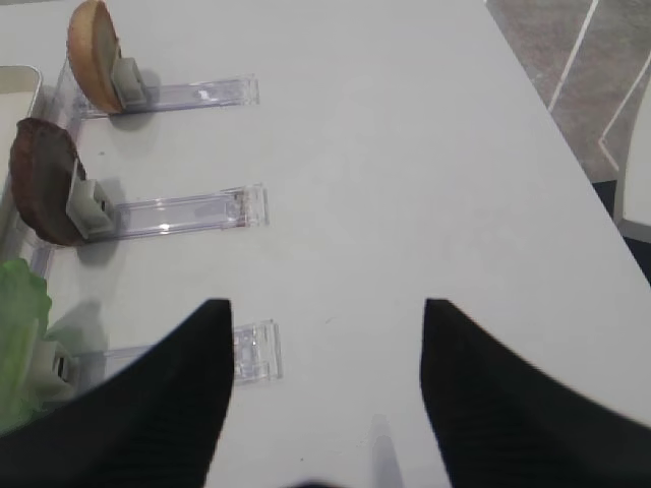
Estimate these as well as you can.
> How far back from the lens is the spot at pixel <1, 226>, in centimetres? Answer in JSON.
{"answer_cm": 38.1}
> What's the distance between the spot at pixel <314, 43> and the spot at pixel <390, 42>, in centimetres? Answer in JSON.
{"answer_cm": 8.3}
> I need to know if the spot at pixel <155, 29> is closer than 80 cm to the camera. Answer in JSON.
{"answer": true}
